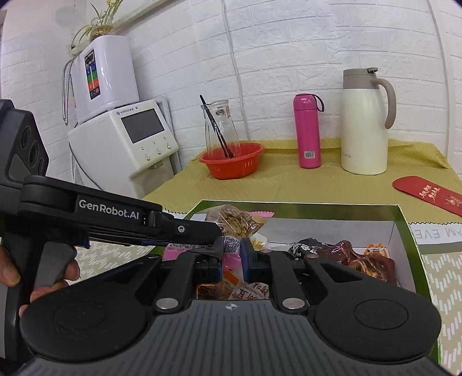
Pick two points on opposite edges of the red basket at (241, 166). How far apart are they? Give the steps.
Actual span: about 14.2 cm
Edge pixels: (208, 168), (259, 155)
Apparent span = sqrt((259 - 208)^2 + (168 - 155)^2) = 53 px
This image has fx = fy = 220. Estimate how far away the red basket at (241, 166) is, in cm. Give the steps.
Distance from the camera = focal length * actual span / apparent span = 220 * 14.2 / 53 = 58.9 cm
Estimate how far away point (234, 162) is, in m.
0.54
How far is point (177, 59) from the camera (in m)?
0.65
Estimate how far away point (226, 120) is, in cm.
56.3
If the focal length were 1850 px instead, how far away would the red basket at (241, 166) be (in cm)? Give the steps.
Distance from the camera = focal length * actual span / apparent span = 1850 * 14.2 / 53 = 495.7 cm
